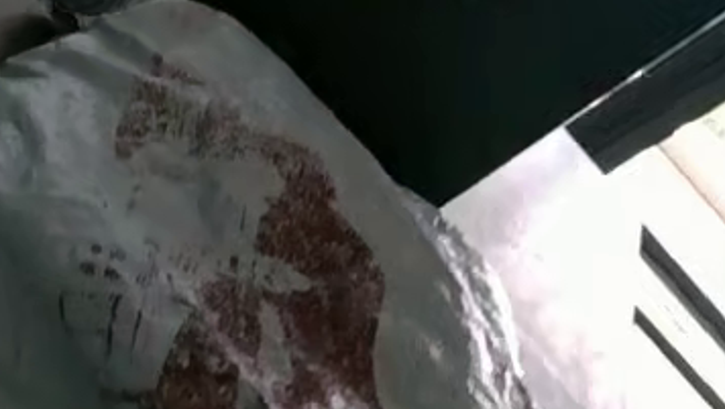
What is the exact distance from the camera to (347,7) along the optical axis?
37.6 cm

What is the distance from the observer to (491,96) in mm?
373

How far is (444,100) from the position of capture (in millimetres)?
379

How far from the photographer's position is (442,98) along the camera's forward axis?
37.9 centimetres

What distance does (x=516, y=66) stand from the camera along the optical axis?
36.4 cm

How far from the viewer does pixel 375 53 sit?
38.1 centimetres

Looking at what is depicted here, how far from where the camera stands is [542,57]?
0.359 m

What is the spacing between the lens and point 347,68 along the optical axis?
1.273ft
